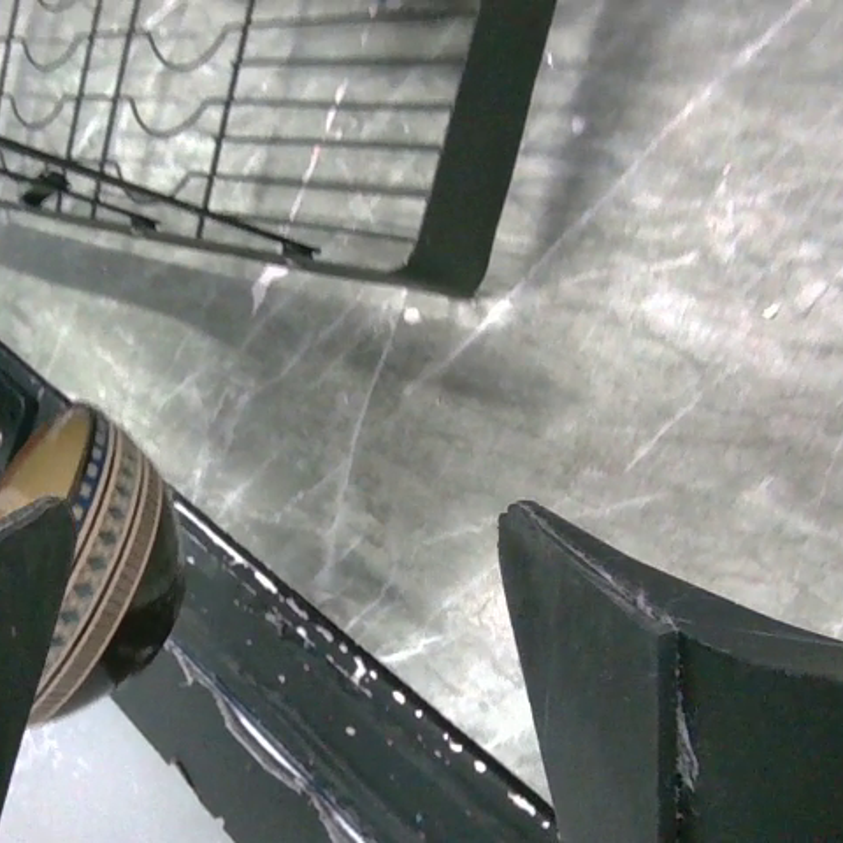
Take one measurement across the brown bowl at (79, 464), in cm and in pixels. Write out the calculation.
Actual span ≈ 9.2 cm
Edge pixels: (47, 425), (121, 680)
Span in pixels = √((121 - 47)² + (680 - 425)²) = 266 px
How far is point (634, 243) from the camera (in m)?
0.266
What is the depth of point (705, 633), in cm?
7.9
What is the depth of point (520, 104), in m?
0.266
